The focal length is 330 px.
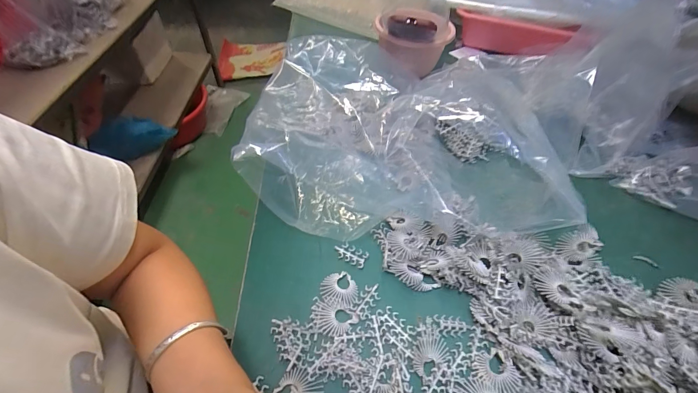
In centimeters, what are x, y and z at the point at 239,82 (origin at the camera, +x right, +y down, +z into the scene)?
(-58.7, -60.8, 175.0)

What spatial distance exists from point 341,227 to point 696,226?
476 millimetres

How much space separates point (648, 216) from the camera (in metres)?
0.45

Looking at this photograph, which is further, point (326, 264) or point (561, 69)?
point (561, 69)

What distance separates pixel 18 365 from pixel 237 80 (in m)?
1.78

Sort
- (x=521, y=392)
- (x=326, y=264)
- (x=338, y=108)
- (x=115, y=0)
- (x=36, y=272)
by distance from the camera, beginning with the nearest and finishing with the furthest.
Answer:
(x=36, y=272) < (x=521, y=392) < (x=326, y=264) < (x=338, y=108) < (x=115, y=0)

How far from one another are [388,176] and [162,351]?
322 millimetres

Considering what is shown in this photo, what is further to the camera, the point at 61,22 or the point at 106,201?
the point at 61,22

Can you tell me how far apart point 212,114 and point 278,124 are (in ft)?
4.39

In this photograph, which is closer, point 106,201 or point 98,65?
point 106,201

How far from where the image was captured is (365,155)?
47.5 centimetres

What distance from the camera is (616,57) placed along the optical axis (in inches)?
17.97

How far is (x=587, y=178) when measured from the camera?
0.49 metres

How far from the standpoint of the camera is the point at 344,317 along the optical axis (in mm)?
338

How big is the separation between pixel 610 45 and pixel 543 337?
40.7cm

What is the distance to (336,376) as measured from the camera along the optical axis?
0.984 feet

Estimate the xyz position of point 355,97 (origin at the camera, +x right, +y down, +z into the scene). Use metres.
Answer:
(0.010, -0.160, 0.526)

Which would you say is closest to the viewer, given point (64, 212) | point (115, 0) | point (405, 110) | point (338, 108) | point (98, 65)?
point (64, 212)

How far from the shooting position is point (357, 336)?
0.32 metres

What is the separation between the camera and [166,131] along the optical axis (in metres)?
1.13

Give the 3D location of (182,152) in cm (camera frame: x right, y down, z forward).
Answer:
(-73.5, -19.6, 144.6)

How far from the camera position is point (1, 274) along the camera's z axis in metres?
0.17

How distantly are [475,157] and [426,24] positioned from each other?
225 mm
